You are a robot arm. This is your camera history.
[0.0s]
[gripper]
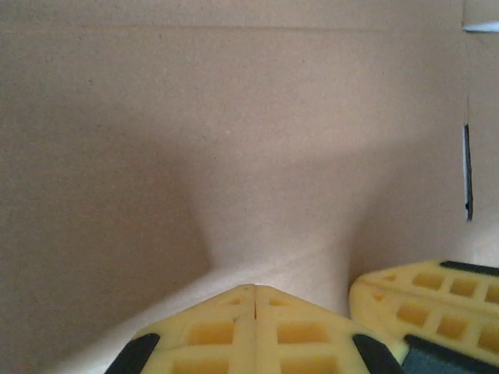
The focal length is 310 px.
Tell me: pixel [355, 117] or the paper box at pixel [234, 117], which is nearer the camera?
The paper box at pixel [234, 117]
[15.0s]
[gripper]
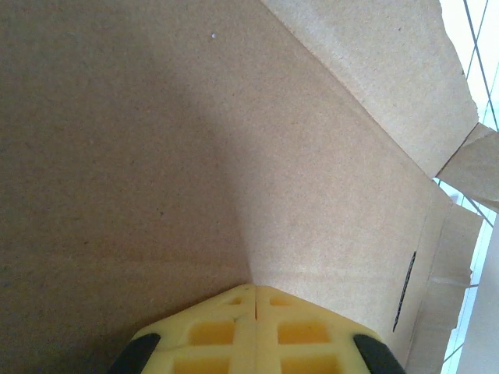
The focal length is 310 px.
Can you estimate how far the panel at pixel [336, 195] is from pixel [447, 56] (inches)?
4.1in
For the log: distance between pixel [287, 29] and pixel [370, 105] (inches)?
2.5in
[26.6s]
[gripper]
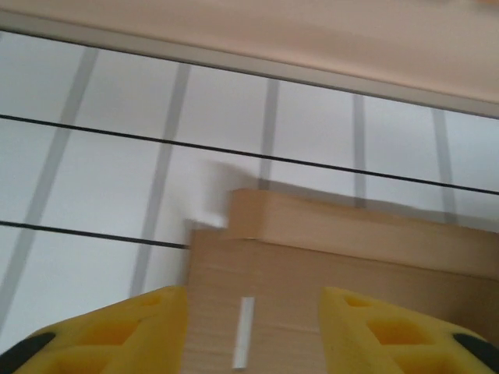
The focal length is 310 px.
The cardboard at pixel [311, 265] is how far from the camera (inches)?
11.2in
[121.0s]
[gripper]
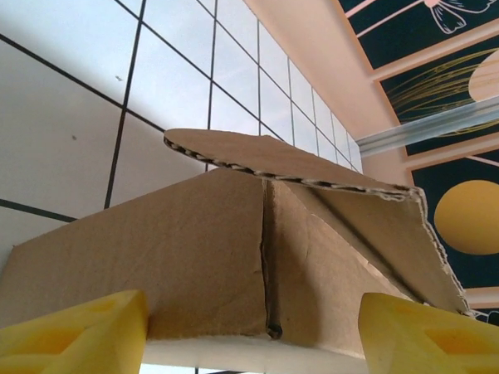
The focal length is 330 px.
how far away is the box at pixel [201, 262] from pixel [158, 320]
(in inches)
0.8in
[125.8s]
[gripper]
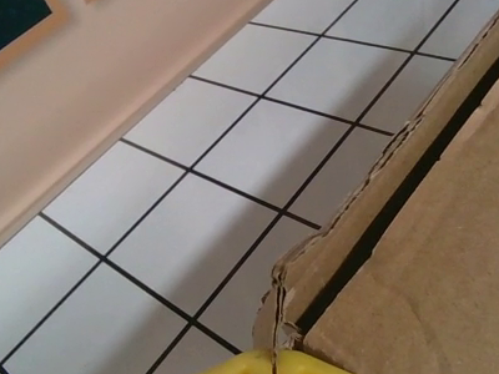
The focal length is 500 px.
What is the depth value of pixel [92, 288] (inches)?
14.2in
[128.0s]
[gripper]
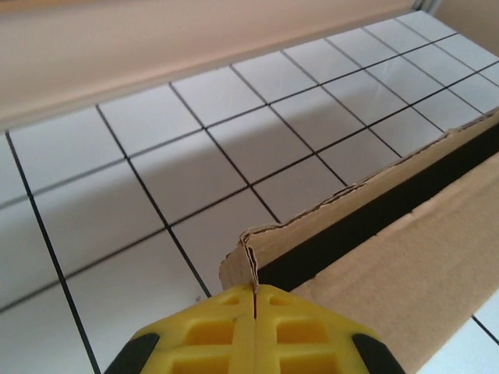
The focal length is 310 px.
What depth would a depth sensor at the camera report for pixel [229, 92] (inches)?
16.9in
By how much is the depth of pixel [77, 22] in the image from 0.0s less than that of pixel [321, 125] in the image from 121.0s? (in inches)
23.3in
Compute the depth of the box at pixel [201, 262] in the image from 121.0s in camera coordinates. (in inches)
3.8in
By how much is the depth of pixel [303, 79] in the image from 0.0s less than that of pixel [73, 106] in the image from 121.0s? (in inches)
4.1in
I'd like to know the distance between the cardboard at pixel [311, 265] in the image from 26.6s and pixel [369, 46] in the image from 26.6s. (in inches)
9.6in
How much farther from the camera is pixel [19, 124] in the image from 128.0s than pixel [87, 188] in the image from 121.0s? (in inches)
5.2in
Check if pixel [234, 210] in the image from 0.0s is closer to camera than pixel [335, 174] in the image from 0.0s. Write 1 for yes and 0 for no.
1
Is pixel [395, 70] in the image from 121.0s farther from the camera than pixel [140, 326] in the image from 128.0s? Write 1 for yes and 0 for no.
1
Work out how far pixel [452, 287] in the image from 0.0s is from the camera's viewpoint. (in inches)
4.7in
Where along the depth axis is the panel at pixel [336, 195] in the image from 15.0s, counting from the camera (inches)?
5.0in
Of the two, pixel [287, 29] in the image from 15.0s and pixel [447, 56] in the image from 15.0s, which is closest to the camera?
Pixel [287, 29] in the image from 15.0s
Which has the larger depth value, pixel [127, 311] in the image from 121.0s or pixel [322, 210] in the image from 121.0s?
Pixel [322, 210] in the image from 121.0s
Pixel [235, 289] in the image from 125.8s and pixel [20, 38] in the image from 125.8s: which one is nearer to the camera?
Pixel [235, 289] in the image from 125.8s
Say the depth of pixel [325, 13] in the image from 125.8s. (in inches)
20.5in
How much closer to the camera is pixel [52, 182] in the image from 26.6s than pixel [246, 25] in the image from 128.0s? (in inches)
7.7in
